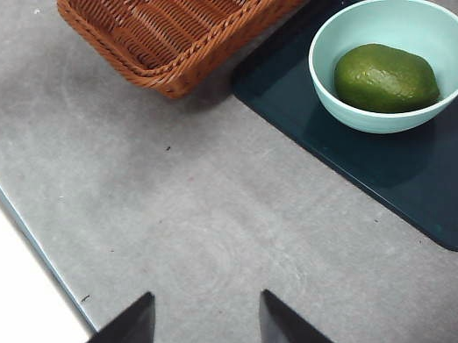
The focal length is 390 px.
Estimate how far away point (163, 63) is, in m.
0.423
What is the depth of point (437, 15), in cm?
31.0
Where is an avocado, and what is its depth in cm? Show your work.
Pixel: (384, 78)
Opposite edges: (335, 67), (439, 95)
Apparent size = √((439 - 335)² + (95 - 67)²) = 108 px
True size ≈ 8.1 cm
Distance = focal length · true size / apparent size = 390 · 8.1 / 108 = 29.2 cm
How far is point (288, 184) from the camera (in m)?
0.343
